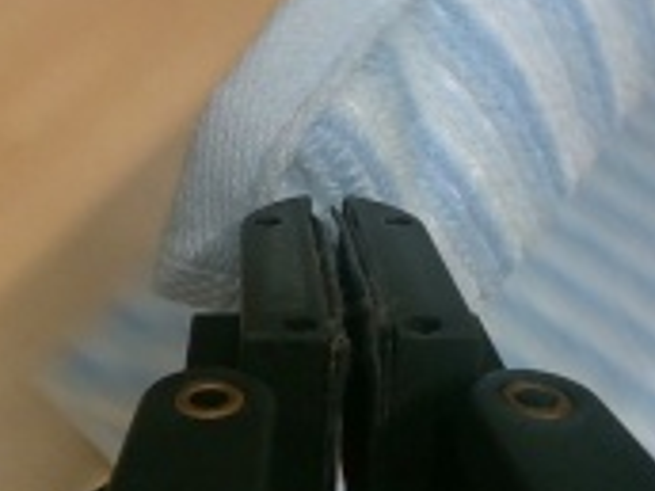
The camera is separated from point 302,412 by 8.1 centimeters.
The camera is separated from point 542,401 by 7.7 centimeters.
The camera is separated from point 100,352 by 26.6 centimeters.
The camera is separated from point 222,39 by 32.9 centimeters.
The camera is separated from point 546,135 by 17.6 centimeters.
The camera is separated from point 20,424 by 25.2 centimeters.
